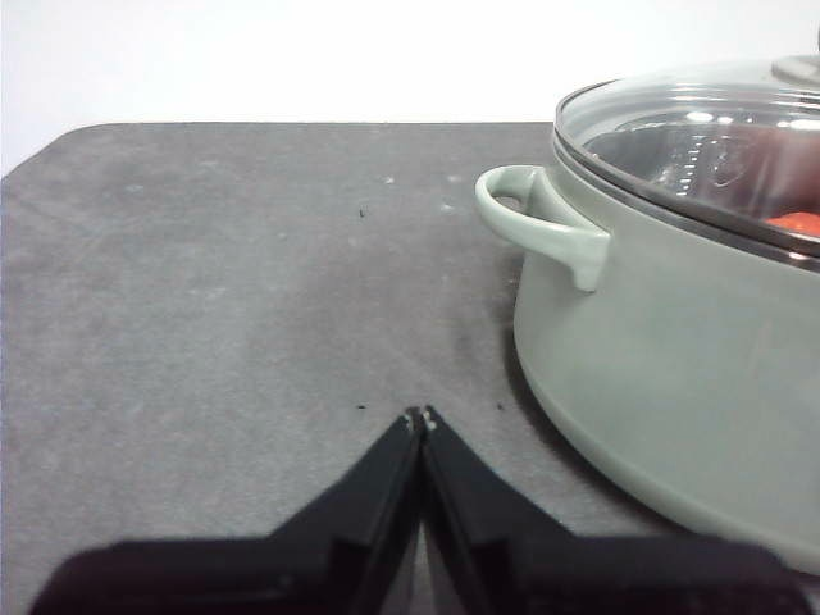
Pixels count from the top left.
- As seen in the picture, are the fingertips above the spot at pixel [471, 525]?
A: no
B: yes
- B
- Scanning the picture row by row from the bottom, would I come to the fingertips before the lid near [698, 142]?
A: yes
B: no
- A
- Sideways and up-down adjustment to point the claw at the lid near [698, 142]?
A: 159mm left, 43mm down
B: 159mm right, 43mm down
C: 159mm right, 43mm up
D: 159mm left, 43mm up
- C
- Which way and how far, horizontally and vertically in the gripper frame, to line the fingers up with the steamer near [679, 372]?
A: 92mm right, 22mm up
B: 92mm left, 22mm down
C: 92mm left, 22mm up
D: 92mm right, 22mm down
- D
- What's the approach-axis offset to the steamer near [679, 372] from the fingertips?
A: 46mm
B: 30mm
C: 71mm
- C
